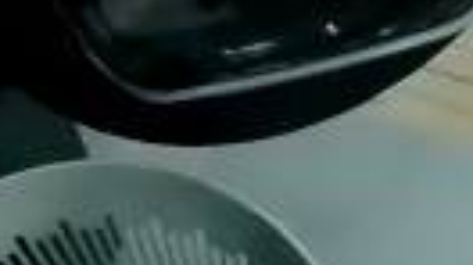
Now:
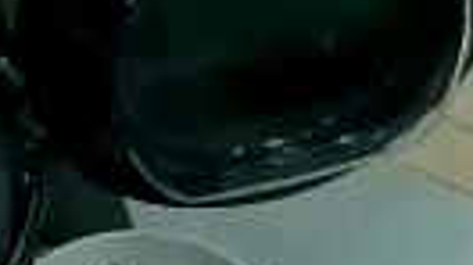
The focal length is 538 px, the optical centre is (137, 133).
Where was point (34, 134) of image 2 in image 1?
out of view
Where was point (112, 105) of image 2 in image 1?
out of view
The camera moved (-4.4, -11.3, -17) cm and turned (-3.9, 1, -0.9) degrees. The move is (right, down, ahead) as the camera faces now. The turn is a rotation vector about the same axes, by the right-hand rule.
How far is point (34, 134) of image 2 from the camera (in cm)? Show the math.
Same point in image 1: out of view, so can't triangulate
Estimated depth ≈ 53.5 cm
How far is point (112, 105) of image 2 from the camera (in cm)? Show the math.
Same point in image 1: out of view, so can't triangulate
Estimated depth ≈ 45.2 cm
